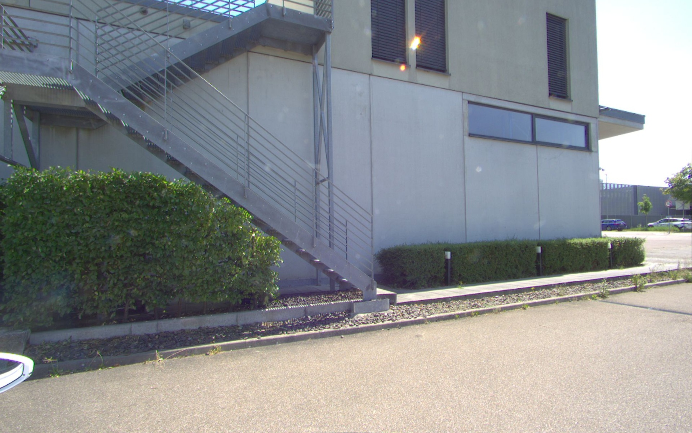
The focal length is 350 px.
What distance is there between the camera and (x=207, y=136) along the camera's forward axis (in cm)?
590

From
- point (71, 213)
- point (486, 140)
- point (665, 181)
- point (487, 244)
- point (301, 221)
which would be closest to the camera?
point (71, 213)

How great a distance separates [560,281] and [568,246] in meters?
1.55

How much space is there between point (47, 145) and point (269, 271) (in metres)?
4.40

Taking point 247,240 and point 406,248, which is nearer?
point 247,240

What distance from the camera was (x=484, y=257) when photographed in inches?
322

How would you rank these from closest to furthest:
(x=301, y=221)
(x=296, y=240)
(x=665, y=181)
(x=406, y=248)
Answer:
(x=296, y=240) < (x=301, y=221) < (x=406, y=248) < (x=665, y=181)

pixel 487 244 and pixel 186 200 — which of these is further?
pixel 487 244

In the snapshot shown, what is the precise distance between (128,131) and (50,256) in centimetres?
202

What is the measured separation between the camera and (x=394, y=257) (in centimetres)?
762

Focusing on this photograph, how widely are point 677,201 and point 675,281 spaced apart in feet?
122

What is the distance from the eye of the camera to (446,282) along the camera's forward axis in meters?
7.94

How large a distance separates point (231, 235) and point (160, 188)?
3.54 ft

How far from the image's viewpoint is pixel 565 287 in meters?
7.79

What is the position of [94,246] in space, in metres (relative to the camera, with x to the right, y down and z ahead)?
(-3.02, 0.27, 4.24)

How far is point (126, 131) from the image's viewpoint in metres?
5.32

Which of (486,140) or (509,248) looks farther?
(486,140)

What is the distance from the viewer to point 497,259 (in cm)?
841

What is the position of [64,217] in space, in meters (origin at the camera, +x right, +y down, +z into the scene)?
(-3.31, -0.06, 4.16)

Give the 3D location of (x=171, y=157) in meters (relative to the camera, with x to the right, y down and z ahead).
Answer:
(-2.31, -0.84, 4.68)

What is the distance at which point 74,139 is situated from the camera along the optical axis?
6.12 m

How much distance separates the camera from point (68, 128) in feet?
19.8

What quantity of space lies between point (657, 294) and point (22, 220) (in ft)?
36.5
